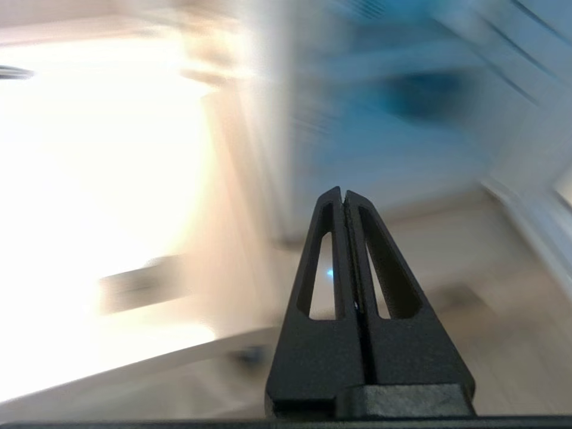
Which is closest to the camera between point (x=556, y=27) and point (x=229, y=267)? point (x=556, y=27)
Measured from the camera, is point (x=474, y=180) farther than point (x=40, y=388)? Yep
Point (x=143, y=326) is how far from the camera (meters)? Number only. 0.466
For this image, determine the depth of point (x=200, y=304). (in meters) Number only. 0.481
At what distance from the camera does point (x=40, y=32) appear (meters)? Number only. 0.774
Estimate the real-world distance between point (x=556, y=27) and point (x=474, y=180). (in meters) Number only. 0.216
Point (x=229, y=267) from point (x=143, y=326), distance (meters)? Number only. 0.121
